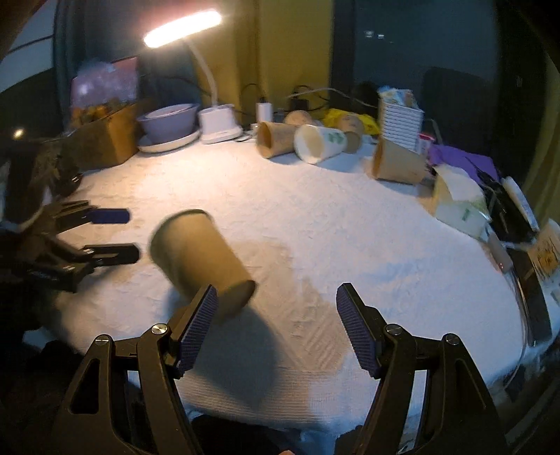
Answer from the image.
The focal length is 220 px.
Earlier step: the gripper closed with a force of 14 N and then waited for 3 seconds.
**Estimate depth: the point at (348, 63). Answer in cm. A rough figure will do.**
Close to 44cm.

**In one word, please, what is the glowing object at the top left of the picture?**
Lamp

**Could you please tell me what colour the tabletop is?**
The tabletop is white.

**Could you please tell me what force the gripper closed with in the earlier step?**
14 N

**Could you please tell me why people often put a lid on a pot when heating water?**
A lid keeps the heat in, so the water boils sooner.

**Distance, the tipped brown cup at pixel (199, 259) to the point at (336, 224)? Answer in cm. A rough figure will do.**
Around 17cm, point to point.

**Is it the case that the tipped brown cup at pixel (199, 259) is closer to the camera than the point at (103, 182)?**
Yes

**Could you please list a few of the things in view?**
Table, lamp, cups, bowl, gripper fingers

